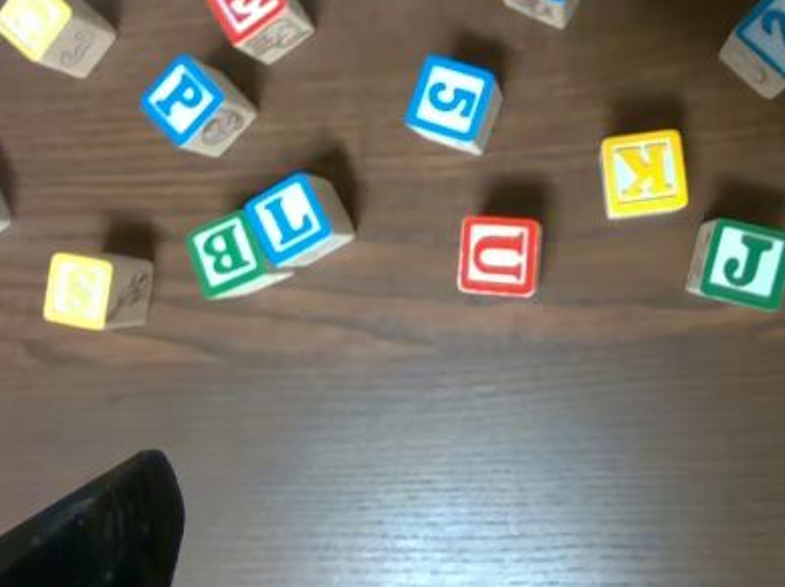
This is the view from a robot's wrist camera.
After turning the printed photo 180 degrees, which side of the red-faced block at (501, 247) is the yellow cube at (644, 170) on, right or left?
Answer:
Left
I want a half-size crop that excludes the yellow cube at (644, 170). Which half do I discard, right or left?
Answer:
Right
